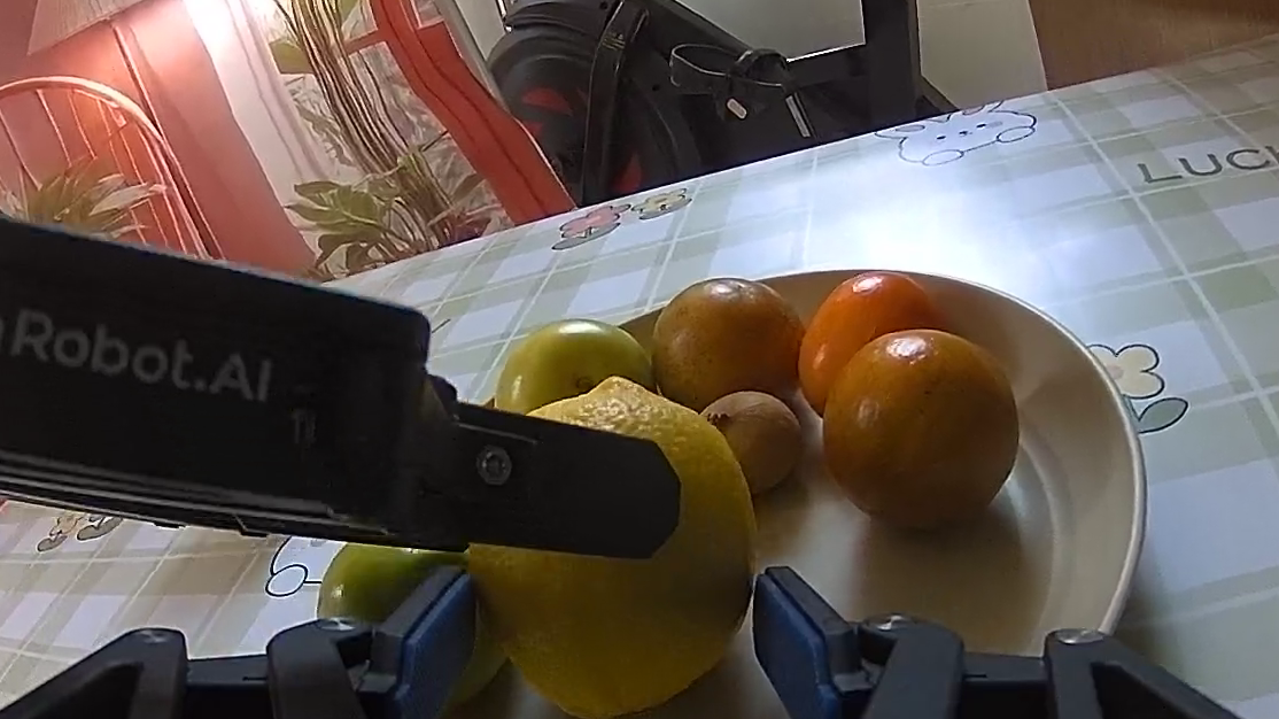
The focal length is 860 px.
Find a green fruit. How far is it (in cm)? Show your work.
Pixel: (560, 360)
Edge pixels: (499, 376), (642, 346)
Span in pixels = sqrt((642 - 499)^2 + (376 - 346)^2) = 146 px
Actual span: about 4.0 cm
Depth = focal length * actual span / span in pixels = 860 * 4.0 / 146 = 23.6 cm
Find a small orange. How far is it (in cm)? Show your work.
Pixel: (880, 303)
Edge pixels: (799, 371), (921, 286)
Span in pixels = sqrt((921 - 799)^2 + (371 - 286)^2) = 149 px
Actual span: about 3.7 cm
Depth = focal length * actual span / span in pixels = 860 * 3.7 / 149 = 21.4 cm
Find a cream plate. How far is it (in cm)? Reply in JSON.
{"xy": [1052, 551], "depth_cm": 15.2}
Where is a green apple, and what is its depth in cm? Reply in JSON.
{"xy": [370, 578], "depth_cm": 16.9}
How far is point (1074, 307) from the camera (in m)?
0.23
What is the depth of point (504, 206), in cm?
123.2
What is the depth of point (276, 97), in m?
1.02
